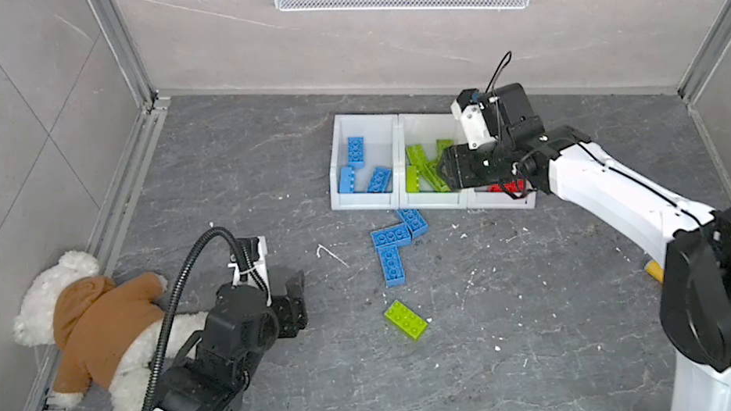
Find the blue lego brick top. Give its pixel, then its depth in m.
(417, 223), 1.005 m
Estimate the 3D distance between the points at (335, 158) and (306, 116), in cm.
20.7
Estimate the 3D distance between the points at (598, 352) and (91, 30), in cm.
104.8
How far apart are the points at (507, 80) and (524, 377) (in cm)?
63.4
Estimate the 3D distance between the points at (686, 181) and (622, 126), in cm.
16.5
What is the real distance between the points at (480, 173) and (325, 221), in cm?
33.5
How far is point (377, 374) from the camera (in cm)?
86.0
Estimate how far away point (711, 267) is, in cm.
50.3
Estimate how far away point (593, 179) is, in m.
0.619
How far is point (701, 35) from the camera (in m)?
1.164
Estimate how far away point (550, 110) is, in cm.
121.0
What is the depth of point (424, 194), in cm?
103.7
